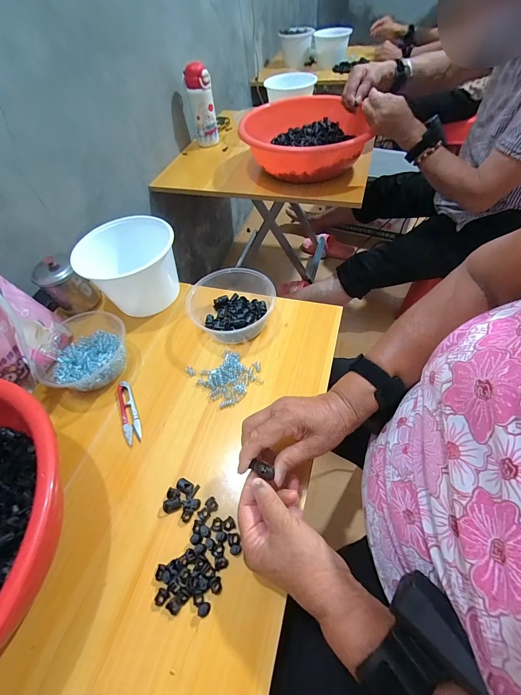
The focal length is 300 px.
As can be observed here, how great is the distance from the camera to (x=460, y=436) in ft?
0.693

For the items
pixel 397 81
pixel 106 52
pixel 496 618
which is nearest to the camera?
pixel 496 618

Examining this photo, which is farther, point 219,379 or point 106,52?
point 106,52

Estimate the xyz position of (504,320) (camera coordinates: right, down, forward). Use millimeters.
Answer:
(175, -19, 217)

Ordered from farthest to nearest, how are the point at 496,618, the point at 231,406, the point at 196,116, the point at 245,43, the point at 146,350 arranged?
the point at 245,43 > the point at 196,116 > the point at 146,350 > the point at 231,406 > the point at 496,618

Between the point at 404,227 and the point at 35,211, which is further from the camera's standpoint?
the point at 404,227

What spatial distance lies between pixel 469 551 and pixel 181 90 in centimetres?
117.2

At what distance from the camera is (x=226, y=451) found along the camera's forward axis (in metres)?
0.402

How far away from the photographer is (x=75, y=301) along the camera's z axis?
55.5cm

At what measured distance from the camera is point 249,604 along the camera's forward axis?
1.016ft

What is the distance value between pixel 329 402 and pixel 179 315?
1.091 ft

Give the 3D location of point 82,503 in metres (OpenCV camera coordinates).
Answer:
(-0.222, 0.195, 0.376)

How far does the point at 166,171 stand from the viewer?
2.970 ft

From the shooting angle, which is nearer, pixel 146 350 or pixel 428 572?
pixel 428 572

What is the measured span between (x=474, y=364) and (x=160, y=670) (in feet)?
1.281

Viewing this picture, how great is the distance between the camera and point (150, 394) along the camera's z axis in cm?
46.1

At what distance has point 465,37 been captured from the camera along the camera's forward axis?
2.413 ft

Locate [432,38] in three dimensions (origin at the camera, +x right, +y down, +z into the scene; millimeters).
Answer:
(707, -1275, 1242)

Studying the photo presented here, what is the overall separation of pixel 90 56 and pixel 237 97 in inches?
30.94

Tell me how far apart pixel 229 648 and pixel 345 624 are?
13.6cm

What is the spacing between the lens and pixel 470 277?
311 millimetres

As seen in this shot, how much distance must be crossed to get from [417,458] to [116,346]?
0.449 m

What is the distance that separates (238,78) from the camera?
1.200m
